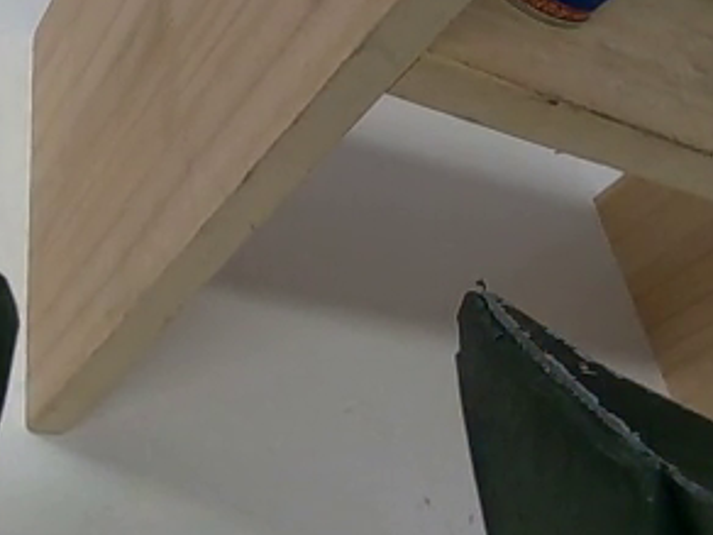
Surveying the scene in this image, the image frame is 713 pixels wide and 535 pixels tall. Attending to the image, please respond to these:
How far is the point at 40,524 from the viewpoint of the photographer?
0.321 m

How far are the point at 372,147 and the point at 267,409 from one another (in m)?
0.189

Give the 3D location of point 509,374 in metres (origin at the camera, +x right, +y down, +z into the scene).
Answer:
(0.019, 0.013, 0.124)

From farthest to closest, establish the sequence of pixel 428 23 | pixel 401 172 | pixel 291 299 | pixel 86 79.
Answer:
1. pixel 401 172
2. pixel 291 299
3. pixel 86 79
4. pixel 428 23

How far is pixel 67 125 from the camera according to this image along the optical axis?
35.9cm

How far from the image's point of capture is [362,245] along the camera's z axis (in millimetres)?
489

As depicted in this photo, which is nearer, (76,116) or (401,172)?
(76,116)

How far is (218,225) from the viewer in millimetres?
248

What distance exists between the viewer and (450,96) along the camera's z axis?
0.213 m

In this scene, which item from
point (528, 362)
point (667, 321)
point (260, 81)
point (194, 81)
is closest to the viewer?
point (528, 362)

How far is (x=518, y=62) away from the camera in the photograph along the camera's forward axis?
0.223 m

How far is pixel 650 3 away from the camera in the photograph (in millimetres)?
293

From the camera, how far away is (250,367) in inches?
16.07

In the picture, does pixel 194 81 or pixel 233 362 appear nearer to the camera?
pixel 194 81

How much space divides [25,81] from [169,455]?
17.9cm

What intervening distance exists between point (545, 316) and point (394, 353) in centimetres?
12.2

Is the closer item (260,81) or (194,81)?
(260,81)

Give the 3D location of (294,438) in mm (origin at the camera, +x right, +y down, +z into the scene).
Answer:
(-27, 70, 402)

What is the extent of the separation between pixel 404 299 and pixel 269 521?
15.0 cm

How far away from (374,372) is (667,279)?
231 millimetres

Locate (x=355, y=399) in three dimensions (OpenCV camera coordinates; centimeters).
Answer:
(-0.1, 5.8, 43.3)

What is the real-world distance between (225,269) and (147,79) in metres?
0.143

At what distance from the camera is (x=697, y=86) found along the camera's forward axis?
0.278 m
